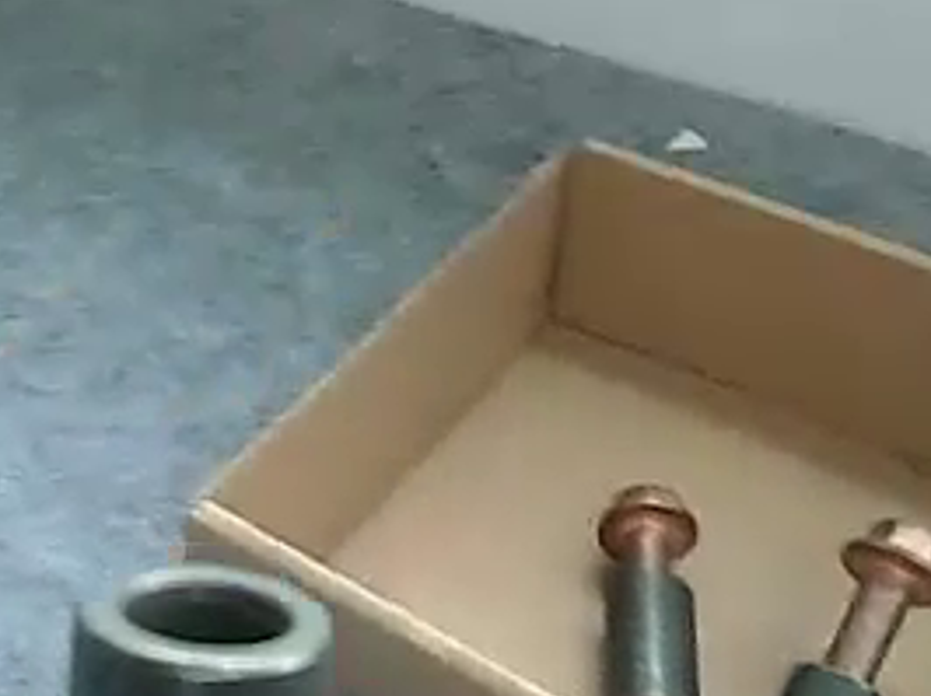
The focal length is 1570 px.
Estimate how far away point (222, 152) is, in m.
0.45
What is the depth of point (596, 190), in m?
0.37
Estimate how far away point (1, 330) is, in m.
0.40
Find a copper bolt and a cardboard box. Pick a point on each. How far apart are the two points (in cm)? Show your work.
Copper bolt: pixel (897, 568), depth ≈ 29.4 cm
Cardboard box: pixel (649, 323), depth ≈ 37.9 cm
Offset across the image ≈ 6.0 cm
Depth offset = 37.9 - 29.4 = 8.5 cm
Distance = sqrt(offset across the image^2 + depth offset^2) = sqrt(6.0^2 + 8.5^2) = 10.4 cm
